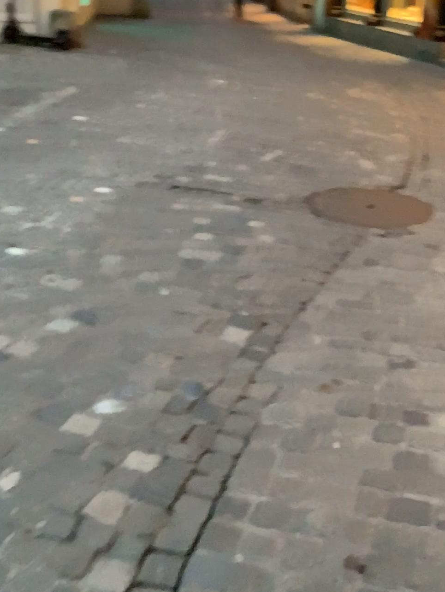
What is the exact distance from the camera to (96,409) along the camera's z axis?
224cm

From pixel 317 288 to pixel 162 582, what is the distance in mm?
1694

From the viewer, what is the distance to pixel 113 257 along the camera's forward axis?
333cm

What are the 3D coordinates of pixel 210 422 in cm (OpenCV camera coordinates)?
(-4, 38, 221)

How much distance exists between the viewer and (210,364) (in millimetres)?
2516

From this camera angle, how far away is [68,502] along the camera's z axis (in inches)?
73.8

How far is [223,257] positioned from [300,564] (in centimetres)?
189

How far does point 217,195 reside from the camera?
14.0ft

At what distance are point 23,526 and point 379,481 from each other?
90 centimetres

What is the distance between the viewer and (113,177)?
4.49 metres

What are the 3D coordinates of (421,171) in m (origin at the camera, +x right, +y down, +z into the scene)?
(1.34, -0.85, 4.91)

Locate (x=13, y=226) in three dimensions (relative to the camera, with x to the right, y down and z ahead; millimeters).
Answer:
(-1029, -345, 3669)

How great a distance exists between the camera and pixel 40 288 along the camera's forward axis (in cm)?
300

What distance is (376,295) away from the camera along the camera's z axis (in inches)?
121

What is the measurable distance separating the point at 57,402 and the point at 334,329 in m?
1.07

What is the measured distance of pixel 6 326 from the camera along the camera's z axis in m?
2.69
